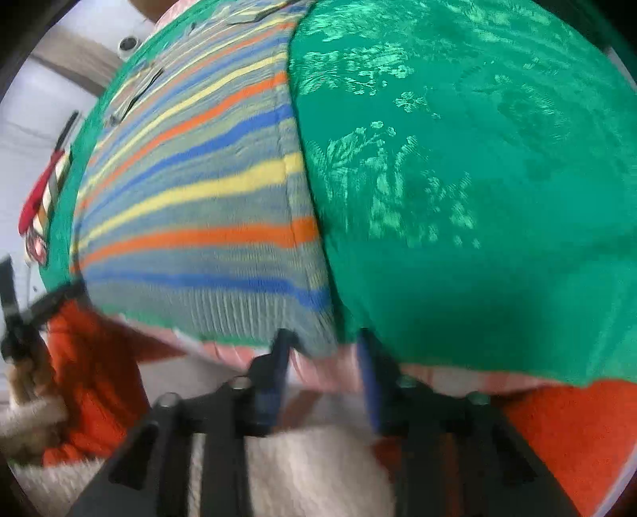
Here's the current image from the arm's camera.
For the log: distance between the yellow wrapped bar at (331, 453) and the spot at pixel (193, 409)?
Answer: No yellow wrapped bar in view, so I can't say.
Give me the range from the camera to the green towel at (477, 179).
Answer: Approximately 7.3 centimeters.
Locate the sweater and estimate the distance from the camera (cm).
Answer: (198, 207), 11.6 centimeters
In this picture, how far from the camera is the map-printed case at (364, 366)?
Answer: I can't tell, because I don't see any map-printed case.
